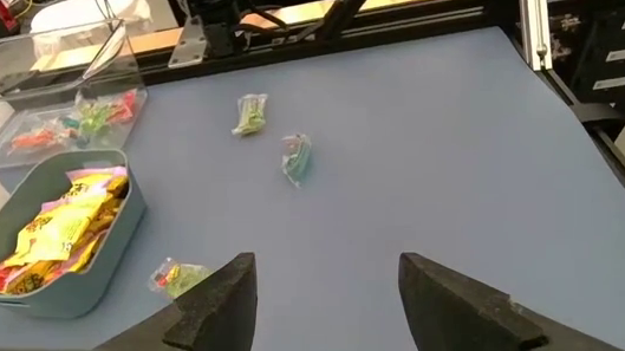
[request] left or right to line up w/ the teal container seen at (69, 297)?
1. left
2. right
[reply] 1. left
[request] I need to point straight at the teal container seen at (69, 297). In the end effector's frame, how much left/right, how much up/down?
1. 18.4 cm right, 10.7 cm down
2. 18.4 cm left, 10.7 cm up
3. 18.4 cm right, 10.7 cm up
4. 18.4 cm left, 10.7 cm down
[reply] 4. 18.4 cm left, 10.7 cm down
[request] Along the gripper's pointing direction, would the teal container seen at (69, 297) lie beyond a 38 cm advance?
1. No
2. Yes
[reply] 1. No
